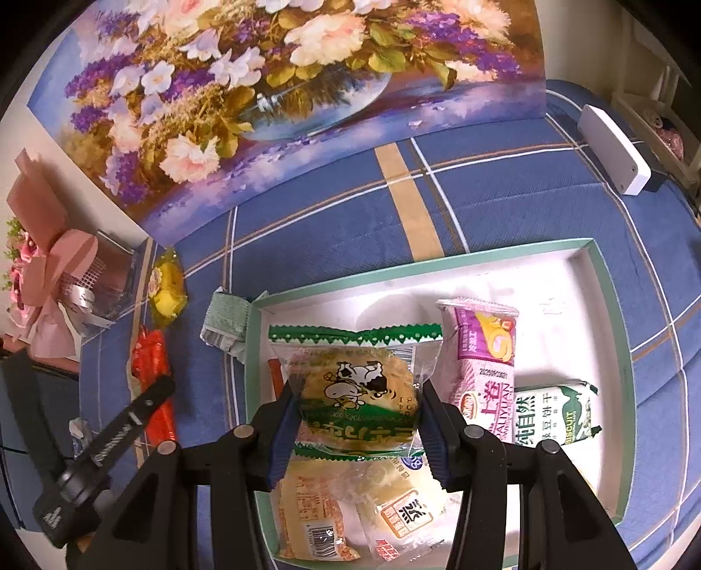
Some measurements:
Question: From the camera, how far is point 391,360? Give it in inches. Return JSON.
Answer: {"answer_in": 3.7}

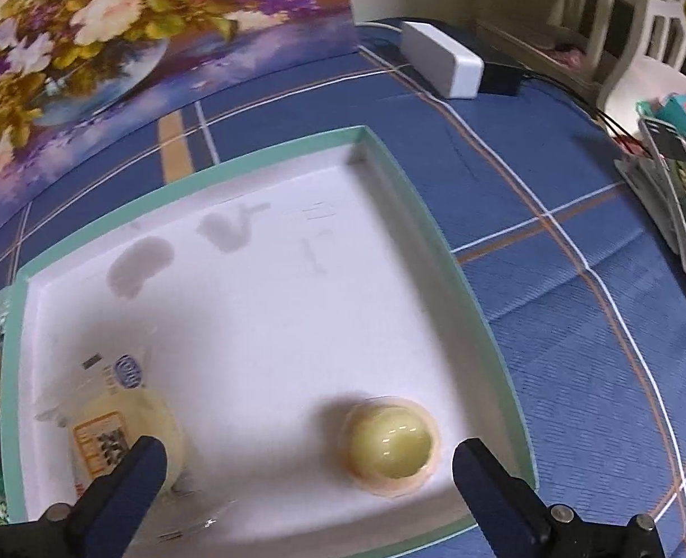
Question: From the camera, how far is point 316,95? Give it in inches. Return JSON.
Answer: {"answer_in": 11.8}

